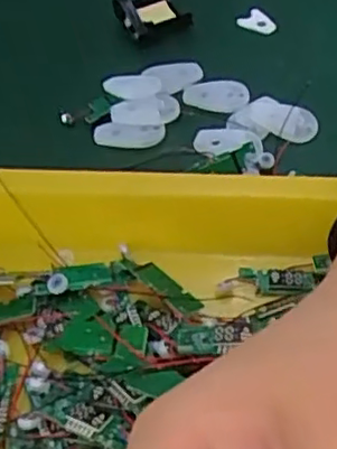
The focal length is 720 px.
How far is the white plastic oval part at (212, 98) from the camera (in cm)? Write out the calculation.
Endpoints: (182, 96), (249, 96)
True size: about 3.7 cm
Size in pixels = 249 - 182 = 67 px
Depth = focal length * true size / size in pixels = 720 * 3.7 / 67 = 39.8 cm
